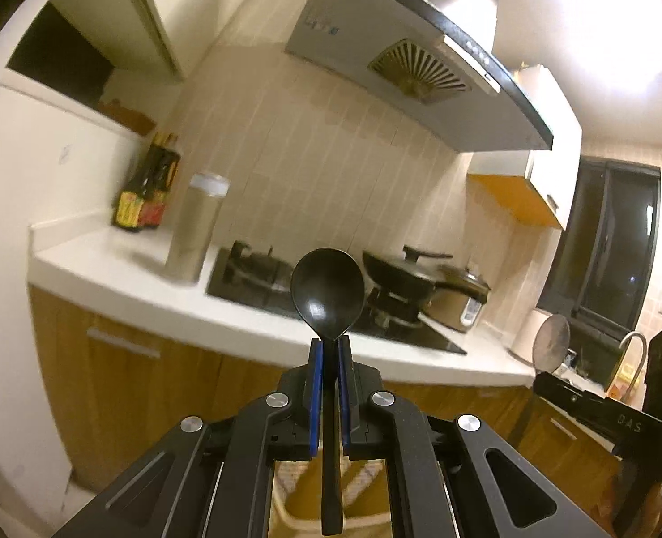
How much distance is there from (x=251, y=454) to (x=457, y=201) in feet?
4.40

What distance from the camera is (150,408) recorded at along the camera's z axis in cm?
38.9

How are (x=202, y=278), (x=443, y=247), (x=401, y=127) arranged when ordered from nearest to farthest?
(x=202, y=278) → (x=401, y=127) → (x=443, y=247)

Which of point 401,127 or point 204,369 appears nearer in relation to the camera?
point 204,369

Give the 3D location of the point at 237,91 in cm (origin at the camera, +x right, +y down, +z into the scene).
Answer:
(-32.5, -62.5, 78.1)

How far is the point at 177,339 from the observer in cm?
36.8

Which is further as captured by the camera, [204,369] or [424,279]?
[424,279]

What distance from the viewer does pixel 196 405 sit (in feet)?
1.37

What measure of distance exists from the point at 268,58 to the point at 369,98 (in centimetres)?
42.4

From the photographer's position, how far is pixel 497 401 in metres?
0.77

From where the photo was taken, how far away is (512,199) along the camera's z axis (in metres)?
1.13

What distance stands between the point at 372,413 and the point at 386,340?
55.2 cm

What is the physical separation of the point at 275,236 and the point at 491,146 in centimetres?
94.5

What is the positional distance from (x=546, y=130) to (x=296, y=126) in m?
0.89

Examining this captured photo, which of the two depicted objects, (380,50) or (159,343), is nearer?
(159,343)

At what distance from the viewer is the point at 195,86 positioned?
0.72 metres

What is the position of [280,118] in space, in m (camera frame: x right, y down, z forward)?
(-0.178, -0.533, 0.860)

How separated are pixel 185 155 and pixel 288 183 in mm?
383

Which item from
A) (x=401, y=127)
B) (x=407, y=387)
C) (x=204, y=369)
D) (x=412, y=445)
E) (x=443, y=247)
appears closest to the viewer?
(x=412, y=445)

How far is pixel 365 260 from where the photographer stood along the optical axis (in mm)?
859

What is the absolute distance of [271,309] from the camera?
1.692 feet

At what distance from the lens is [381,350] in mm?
534

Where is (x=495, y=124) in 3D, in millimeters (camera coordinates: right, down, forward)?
(582, -522, 755)
